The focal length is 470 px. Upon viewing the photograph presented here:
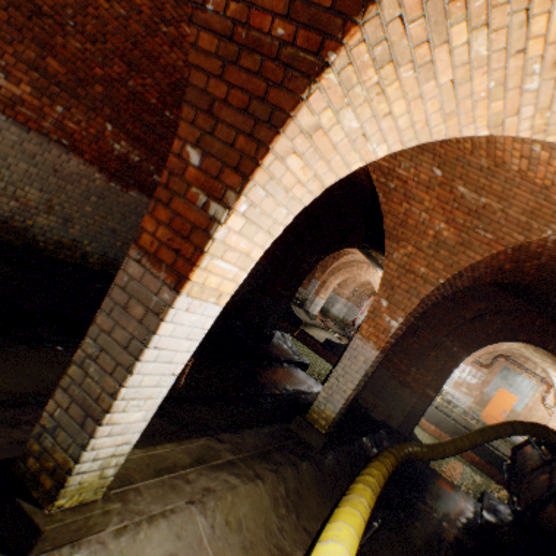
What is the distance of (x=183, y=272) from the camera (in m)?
2.70

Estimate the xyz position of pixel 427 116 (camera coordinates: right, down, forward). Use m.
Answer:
(0.93, -0.96, 2.92)

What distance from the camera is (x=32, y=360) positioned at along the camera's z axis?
5996 mm

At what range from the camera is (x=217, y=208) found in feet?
8.71

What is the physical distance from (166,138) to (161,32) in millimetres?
1966

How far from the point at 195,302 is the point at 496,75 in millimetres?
2150

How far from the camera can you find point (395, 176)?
6540mm

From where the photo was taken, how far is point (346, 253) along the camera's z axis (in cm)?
2747

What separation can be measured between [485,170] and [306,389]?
841 centimetres

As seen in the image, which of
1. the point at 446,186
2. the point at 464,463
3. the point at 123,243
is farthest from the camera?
the point at 464,463

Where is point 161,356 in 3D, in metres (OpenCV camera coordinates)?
(-0.69, 0.49, 2.87)

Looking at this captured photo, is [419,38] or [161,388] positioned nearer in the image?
[419,38]

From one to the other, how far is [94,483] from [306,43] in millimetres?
2856

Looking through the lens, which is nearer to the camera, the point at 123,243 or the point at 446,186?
the point at 446,186

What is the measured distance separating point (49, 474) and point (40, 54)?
18.2ft

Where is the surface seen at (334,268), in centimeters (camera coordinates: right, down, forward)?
(357, -43, 2893)

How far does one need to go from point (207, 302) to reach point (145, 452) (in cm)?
229

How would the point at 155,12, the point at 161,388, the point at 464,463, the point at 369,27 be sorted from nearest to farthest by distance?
the point at 369,27
the point at 161,388
the point at 155,12
the point at 464,463

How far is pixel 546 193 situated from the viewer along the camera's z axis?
16.2 feet

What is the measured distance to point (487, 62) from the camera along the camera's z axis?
8.48ft

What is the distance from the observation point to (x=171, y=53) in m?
7.08

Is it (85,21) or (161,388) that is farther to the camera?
(85,21)

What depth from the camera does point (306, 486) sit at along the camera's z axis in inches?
235
